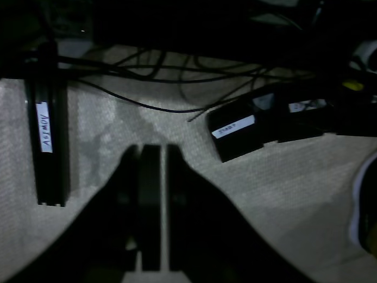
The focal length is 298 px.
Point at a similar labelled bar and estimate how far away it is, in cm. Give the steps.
Pixel: (46, 138)
Edge pixels: (30, 127), (67, 123)
Size in the image = sqrt((67 - 30)**2 + (127 - 123)**2) = 37 px
Actual size ~ 6.4 cm
Depth = focal length * actual size / size in the image = 298 * 6.4 / 37 = 51.5 cm
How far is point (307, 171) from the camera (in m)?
0.62
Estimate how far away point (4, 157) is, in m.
0.56
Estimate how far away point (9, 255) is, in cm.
69.3
